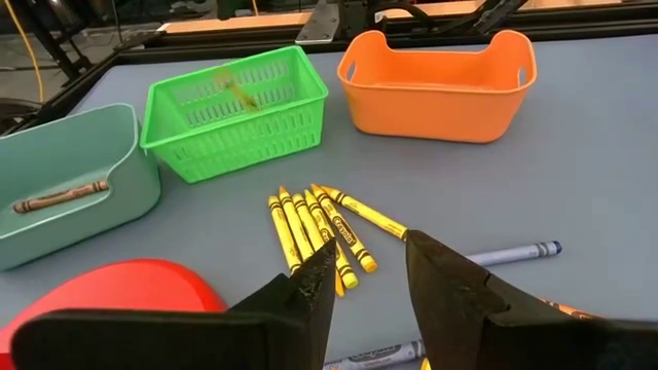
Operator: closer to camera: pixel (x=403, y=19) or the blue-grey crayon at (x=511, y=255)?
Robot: The blue-grey crayon at (x=511, y=255) is in front.
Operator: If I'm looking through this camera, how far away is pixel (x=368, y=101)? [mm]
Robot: 284 millimeters or so.
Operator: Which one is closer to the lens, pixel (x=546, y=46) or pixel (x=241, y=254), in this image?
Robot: The closer one is pixel (x=241, y=254).
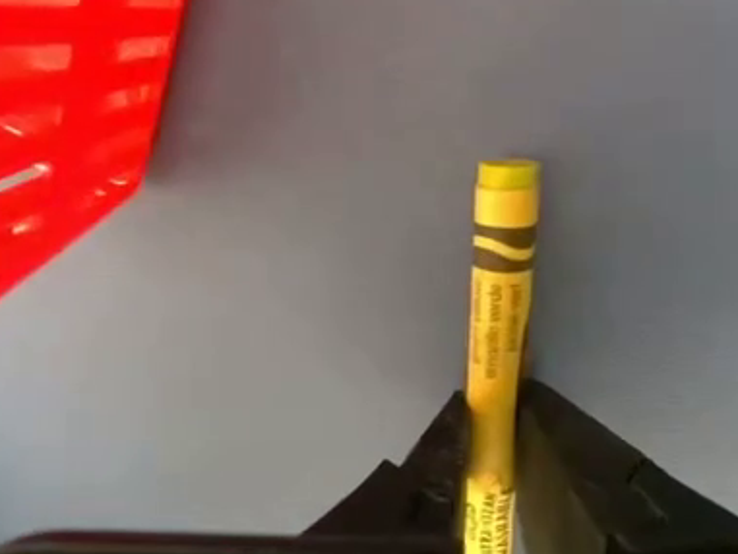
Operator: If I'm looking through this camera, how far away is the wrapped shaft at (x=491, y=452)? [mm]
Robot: 96 millimeters or so.
